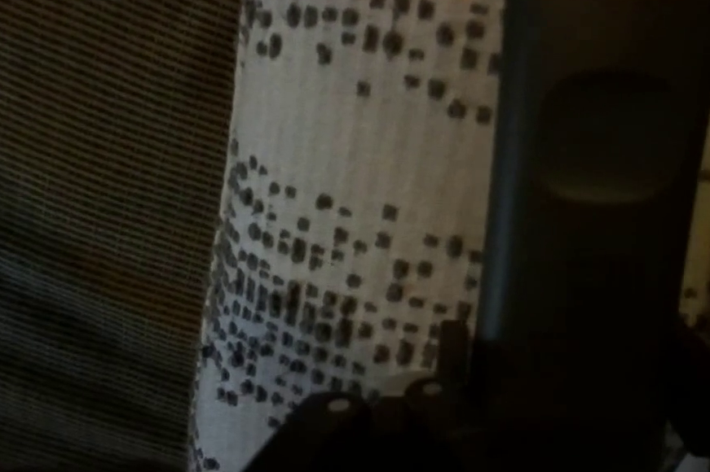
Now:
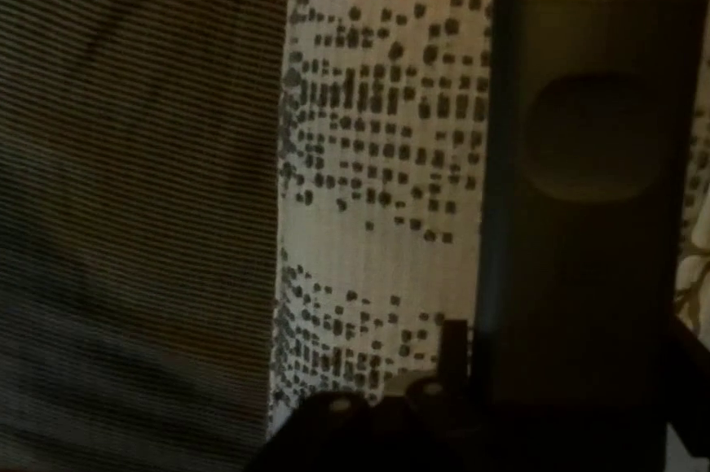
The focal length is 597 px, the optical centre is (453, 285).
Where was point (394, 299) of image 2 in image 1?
[388, 210]
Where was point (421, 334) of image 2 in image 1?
[423, 269]
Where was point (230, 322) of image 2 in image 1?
[169, 266]
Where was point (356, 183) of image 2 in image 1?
[350, 17]
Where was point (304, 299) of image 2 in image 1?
[254, 207]
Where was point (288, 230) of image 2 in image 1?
[240, 107]
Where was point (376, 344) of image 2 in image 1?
[353, 280]
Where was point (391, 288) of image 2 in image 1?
[385, 193]
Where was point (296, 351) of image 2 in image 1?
[236, 286]
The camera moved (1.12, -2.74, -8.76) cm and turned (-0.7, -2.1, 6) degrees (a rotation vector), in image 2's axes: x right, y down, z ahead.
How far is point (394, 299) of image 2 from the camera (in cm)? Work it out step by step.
In image 1: (388, 210)
Lens distortion: small
With the camera's turn undone = (388, 210) rotated by (0.7, 2.1, -6) degrees = (402, 209)
Shift in y = 209 - 299 = -90 px
Pixels from centre = 209 - 285 = -76 px
Depth = (focal length · move down - pixels from centre · move ahead) / shift = (597 · (-2.74) - (-76) · (-8.76)) / (-90) = (-1635.78 - 665.76) / (-90) = -2301.54 / (-90) = 25.6 cm
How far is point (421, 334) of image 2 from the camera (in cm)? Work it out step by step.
In image 1: (423, 269)
Lens distortion: small
With the camera's turn undone = (423, 269) rotated by (0.7, 2.1, -6) degrees = (443, 264)
Shift in y = 264 - 334 = -70 px
Pixels from centre = 264 - 285 = -21 px
Depth = (focal length · move down - pixels from centre · move ahead) / shift = (597 · (-2.74) - (-21) · (-8.76)) / (-70) = (-1635.78 - 183.96) / (-70) = -1819.74 / (-70) = 26.0 cm
